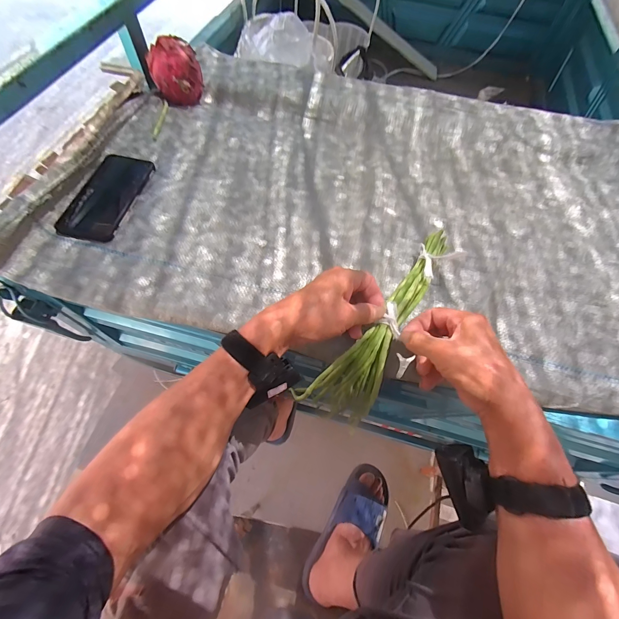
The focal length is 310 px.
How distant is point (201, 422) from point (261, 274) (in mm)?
221

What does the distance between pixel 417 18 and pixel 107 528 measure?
1.801 m

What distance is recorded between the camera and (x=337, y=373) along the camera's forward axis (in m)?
0.390

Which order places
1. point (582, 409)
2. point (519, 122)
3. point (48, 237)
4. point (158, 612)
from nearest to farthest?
point (158, 612), point (582, 409), point (48, 237), point (519, 122)

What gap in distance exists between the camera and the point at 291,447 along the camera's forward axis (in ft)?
3.444

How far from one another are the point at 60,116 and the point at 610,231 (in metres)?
2.845

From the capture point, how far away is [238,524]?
2.193 feet

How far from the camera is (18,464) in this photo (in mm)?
1040

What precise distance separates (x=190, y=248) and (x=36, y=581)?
365 millimetres

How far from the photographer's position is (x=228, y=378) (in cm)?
28.8

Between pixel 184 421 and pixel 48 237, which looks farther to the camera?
pixel 48 237

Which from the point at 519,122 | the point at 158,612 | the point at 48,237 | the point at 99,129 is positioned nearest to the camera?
the point at 158,612

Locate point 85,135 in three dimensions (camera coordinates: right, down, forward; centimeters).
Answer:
(-35.9, -27.9, 48.9)

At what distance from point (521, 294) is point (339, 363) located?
286 millimetres

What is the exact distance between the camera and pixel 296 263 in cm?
44.3

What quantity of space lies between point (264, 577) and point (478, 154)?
95.4 cm

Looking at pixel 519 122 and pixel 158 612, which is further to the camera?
pixel 519 122

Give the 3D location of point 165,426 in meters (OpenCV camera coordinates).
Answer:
(-0.125, 0.101, 0.265)

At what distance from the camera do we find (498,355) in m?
0.285

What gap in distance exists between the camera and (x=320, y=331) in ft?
1.023

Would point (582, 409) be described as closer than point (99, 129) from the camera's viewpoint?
Yes

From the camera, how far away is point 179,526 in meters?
0.313

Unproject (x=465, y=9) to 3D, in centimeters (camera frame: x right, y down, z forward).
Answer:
(60.3, -115.7, 118.0)
